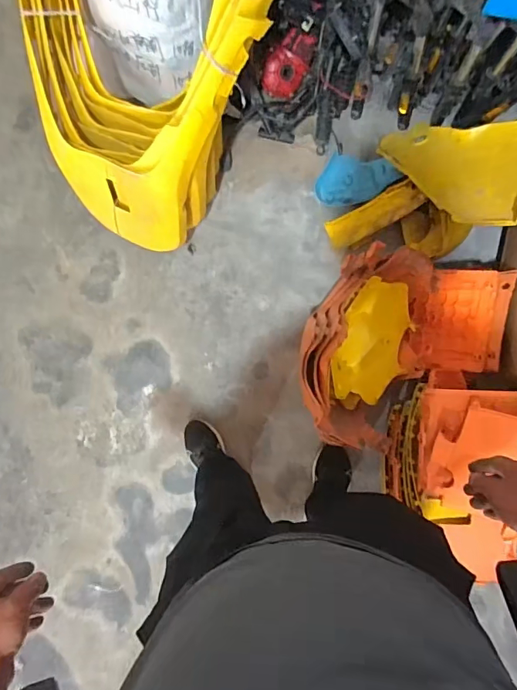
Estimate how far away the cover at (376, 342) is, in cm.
110.2
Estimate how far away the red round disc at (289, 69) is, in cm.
129.4
